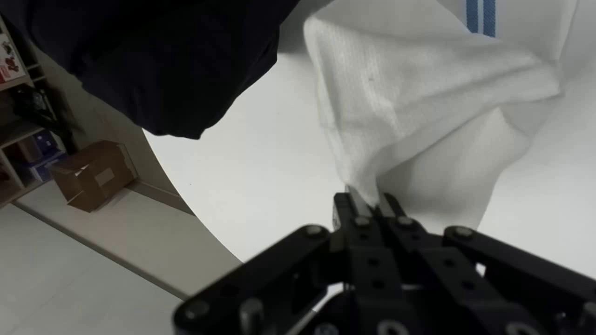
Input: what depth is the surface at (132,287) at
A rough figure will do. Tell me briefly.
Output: The distance from the camera to the surface at (132,287) is 2.1 m.
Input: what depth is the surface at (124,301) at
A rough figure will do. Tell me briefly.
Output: The distance from the camera to the surface at (124,301) is 2.1 m.
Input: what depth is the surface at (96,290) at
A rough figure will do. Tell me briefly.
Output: The distance from the camera to the surface at (96,290) is 2.1 m.
